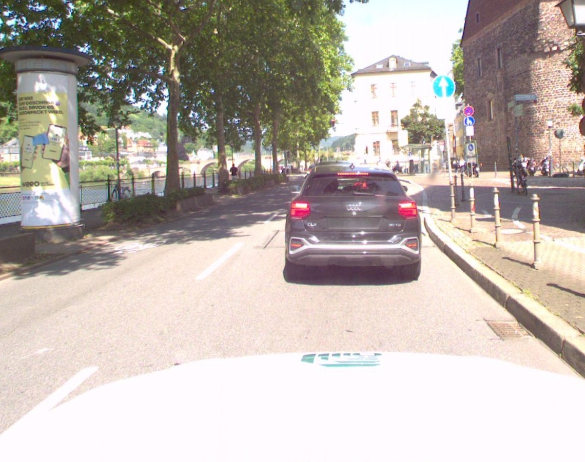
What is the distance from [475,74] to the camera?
49.7 m

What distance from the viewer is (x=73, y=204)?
12013 millimetres

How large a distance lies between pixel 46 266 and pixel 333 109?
36.3m

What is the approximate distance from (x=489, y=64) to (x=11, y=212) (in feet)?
144

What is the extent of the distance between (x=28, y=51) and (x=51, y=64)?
1.61ft

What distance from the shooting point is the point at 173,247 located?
997 cm

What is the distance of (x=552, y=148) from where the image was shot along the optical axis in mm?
30532

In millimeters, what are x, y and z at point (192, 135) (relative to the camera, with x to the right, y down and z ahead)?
(-8273, -8004, 41900)

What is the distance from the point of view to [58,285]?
294 inches

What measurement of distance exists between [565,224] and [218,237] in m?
6.92

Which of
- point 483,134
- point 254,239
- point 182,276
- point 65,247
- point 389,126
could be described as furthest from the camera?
point 389,126

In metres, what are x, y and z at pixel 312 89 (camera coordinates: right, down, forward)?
(1.53, -10.28, 35.46)

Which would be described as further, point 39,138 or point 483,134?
point 483,134

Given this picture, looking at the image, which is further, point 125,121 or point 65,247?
point 125,121

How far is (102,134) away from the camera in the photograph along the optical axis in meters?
23.6

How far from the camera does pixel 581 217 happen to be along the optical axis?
9719 millimetres

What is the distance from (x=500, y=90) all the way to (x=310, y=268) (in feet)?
147

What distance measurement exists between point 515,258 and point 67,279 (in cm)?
652

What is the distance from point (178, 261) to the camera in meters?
8.59

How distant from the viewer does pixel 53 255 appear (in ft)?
32.7

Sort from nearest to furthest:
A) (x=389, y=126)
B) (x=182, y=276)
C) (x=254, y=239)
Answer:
(x=182, y=276), (x=254, y=239), (x=389, y=126)

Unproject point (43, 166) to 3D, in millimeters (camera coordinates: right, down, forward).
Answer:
(-5474, -1475, 11463)

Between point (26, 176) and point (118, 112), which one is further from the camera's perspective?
point (118, 112)
